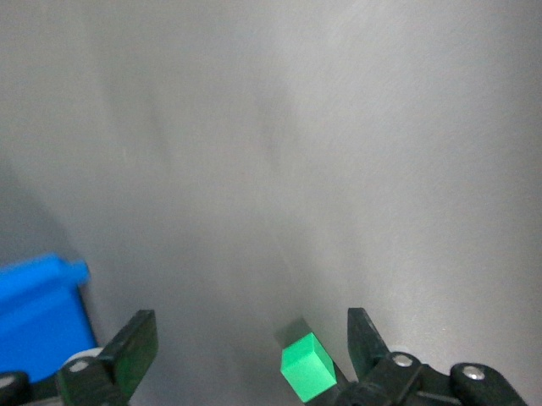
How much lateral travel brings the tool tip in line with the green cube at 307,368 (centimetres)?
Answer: 3.7 cm right, approximately.
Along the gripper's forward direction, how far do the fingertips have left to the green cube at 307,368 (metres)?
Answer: The green cube at 307,368 is 0.086 m ahead.
